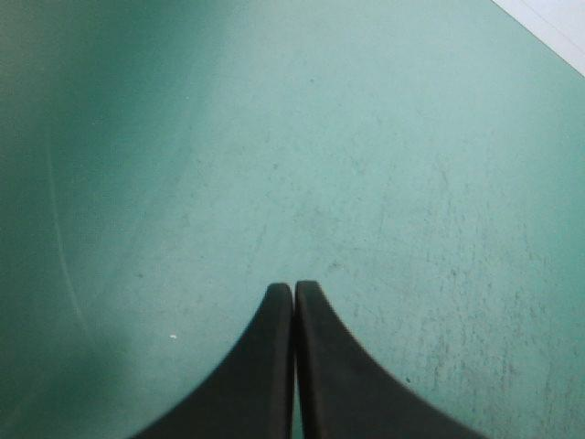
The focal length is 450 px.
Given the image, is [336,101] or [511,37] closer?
[336,101]

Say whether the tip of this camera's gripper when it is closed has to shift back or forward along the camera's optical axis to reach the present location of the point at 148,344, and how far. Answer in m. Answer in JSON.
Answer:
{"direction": "forward", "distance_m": 0.127}

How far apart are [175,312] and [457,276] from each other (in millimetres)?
236

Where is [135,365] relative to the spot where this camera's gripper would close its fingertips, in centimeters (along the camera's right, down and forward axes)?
(-8.3, 5.8, 12.1)

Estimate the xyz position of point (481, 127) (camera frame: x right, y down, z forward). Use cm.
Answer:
(19.0, -6.8, 44.9)

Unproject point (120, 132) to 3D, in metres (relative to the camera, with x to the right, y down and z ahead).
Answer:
(-0.101, -0.039, 0.272)

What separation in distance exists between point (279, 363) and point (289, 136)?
0.263 m

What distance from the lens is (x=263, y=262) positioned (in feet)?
0.961

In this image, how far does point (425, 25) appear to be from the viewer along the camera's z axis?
1.485ft

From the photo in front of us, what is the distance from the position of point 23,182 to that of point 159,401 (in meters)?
0.136

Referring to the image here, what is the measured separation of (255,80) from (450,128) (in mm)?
201

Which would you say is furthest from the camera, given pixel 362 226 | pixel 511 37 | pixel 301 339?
pixel 511 37

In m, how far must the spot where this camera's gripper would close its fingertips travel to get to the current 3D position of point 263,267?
0.174

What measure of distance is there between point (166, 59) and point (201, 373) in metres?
0.198

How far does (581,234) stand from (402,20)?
0.292m

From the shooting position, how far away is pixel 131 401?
23.6 centimetres

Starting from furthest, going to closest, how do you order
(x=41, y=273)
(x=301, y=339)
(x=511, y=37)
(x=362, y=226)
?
(x=511, y=37)
(x=362, y=226)
(x=41, y=273)
(x=301, y=339)

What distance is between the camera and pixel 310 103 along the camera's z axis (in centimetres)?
35.0

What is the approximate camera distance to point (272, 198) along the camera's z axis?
310mm

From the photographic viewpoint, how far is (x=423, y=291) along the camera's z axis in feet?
1.164

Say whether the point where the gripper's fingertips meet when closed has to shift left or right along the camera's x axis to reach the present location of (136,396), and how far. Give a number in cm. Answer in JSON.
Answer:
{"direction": "left", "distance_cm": 8.1}

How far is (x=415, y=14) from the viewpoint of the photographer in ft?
1.476

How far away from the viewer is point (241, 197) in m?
0.298

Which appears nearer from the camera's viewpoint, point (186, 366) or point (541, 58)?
point (186, 366)

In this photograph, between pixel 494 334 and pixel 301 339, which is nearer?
pixel 301 339

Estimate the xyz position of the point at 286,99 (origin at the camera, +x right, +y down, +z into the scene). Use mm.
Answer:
(-2, -74, 340)

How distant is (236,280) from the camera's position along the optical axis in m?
0.281
